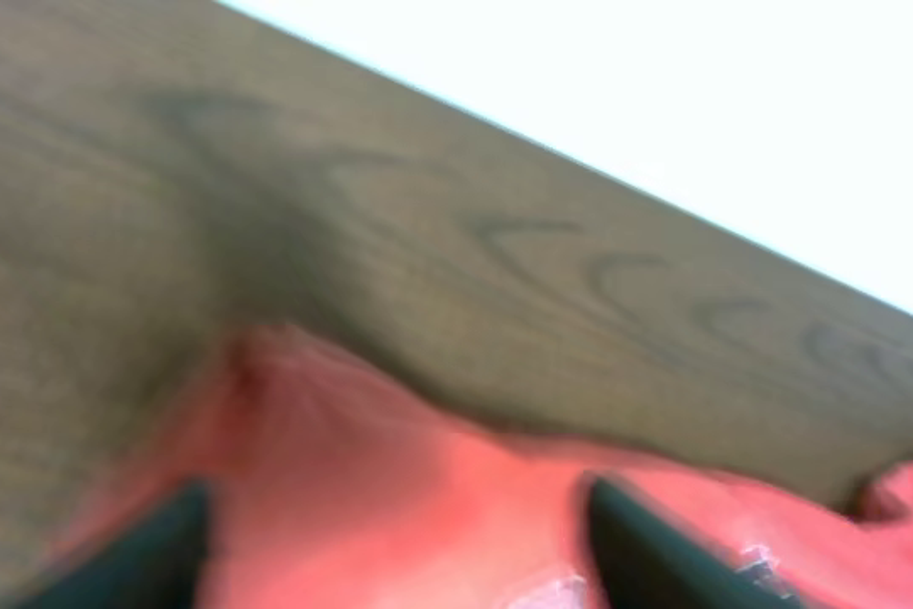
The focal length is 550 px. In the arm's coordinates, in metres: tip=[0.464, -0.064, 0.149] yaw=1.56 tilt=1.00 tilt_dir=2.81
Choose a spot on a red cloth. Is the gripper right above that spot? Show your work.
Red cloth: pixel (391, 508)
Spot straight below the gripper: (227, 543)
Error right in the image ≈ 0.067 m
Error up in the image ≈ 0.017 m
Image right, in the arm's axes = (cos(yaw), sin(yaw)) = (cos(1.56), sin(1.56)) = (0.011, 1.000)
Image up, in the arm's axes = (-sin(yaw), cos(yaw)) = (-1.000, 0.011)
Move = error right × image right + error up × image up = 0.067 × (0.011, 1.000) + 0.017 × (-1.000, 0.011) = (-0.016, 0.067) m
New position = tip + move = (0.464, -0.064) + (-0.016, 0.067) = (0.448, 0.003) m
Distance to move = √((-0.016)² + 0.067²) = 0.069 m
Lined up (within 0.02 m)? 0.069 ≥ 0.02, so no
